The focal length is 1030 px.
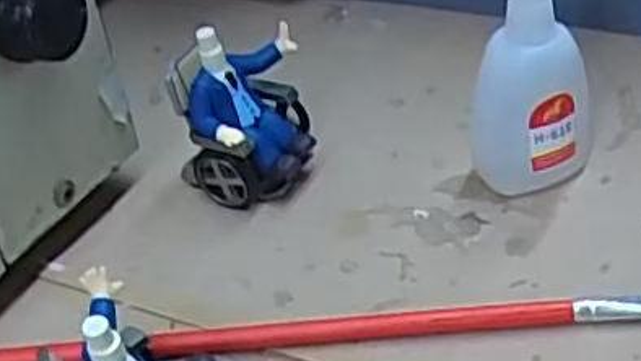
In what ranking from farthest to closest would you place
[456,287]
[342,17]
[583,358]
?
[342,17], [456,287], [583,358]

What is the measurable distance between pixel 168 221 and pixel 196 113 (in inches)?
1.84

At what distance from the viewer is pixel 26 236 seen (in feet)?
1.209

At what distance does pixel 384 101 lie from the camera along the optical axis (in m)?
0.451

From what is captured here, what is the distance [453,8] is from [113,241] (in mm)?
208

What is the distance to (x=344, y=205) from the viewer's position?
0.397 m

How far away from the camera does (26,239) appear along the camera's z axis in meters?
0.368

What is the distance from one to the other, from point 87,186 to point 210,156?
4.8 centimetres

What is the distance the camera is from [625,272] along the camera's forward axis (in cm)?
35.2

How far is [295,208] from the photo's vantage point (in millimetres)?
399

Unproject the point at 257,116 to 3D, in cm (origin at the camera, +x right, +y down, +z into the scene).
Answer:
(-2.4, -2.5, 39.7)

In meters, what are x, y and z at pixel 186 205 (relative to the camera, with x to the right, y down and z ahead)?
(-0.054, 0.010, 0.410)

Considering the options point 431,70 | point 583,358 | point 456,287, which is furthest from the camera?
point 431,70

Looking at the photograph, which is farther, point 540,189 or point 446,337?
point 540,189

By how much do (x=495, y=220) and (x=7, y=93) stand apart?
179mm

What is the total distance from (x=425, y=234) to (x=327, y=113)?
0.267 ft

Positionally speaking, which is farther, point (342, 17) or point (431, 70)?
point (342, 17)

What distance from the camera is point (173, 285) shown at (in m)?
0.370

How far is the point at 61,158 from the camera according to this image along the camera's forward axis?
1.240 ft

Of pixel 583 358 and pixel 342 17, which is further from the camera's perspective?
pixel 342 17

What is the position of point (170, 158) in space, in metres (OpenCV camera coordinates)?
(-0.064, -0.009, 0.435)

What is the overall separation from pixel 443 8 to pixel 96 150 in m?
0.196

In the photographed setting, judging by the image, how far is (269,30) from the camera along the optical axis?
21.16 inches
